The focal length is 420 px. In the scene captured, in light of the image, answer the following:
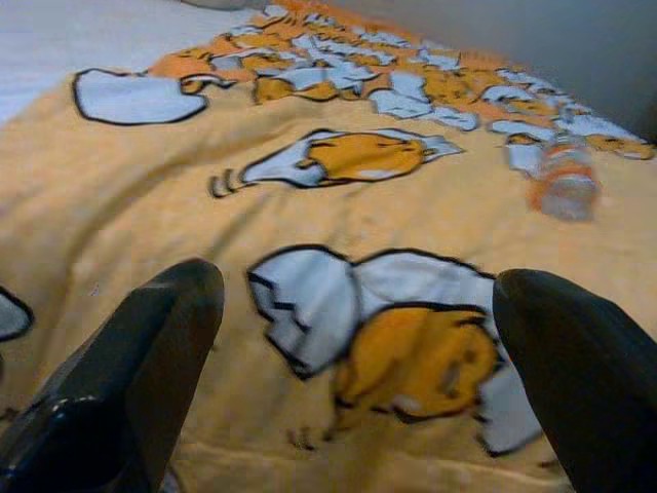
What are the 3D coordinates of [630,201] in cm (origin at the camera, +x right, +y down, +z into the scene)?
(36.5, -5.1, 50.2)

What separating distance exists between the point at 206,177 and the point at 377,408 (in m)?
0.253

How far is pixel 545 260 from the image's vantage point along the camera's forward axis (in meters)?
0.387

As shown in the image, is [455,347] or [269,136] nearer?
[455,347]

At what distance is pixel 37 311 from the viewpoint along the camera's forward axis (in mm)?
330

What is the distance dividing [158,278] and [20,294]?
318mm

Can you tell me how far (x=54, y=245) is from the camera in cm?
32.8

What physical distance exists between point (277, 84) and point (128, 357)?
0.607 meters

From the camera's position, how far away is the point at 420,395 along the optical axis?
0.352m

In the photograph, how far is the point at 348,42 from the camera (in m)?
1.031

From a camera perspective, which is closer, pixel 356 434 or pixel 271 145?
pixel 356 434

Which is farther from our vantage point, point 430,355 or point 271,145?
point 271,145

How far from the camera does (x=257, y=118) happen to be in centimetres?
47.3

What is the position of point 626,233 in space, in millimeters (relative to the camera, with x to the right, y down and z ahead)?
(317, -11, 441)

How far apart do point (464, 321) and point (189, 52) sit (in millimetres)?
658

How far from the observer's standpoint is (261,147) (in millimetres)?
440

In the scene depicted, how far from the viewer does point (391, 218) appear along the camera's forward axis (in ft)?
1.259
